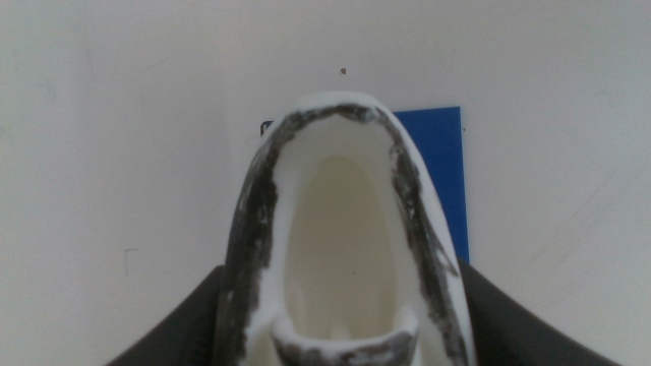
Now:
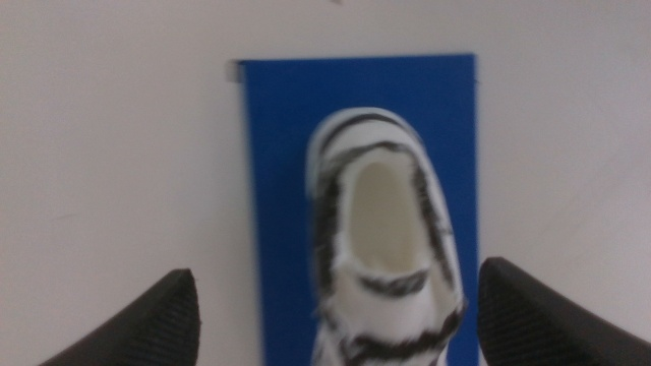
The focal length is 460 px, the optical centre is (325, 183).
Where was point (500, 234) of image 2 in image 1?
[494, 264]
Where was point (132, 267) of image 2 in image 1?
hidden
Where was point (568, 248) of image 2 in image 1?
[560, 277]
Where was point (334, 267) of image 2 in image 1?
moved
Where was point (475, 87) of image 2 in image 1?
[462, 134]
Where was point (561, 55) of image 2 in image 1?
[540, 102]
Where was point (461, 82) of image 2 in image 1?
[449, 131]
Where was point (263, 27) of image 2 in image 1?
[285, 95]
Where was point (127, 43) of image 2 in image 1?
[182, 113]
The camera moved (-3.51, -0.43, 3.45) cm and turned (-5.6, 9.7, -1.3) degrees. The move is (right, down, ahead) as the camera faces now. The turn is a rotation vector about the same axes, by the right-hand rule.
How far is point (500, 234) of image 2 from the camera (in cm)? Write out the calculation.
In image 1: (494, 264)
Lens distortion: small
Without the rotation = (494, 264) rotated by (5.6, -9.7, 1.3) degrees = (407, 218)
Disparity in x = 407 - 500 = -93 px
Pixels from centre = 407 - 325 = 82 px
Depth = (focal length · move right - pixels from centre · move ahead) / disparity = (460 · (-3.51) - 82 · 3.45) / (-93) = (-1614.6 - 282.9) / (-93) = -1897.5 / (-93) = 20.4 cm
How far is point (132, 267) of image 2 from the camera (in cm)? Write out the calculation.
In image 1: hidden, so can't triangulate
Estimated depth ≈ 21.5 cm
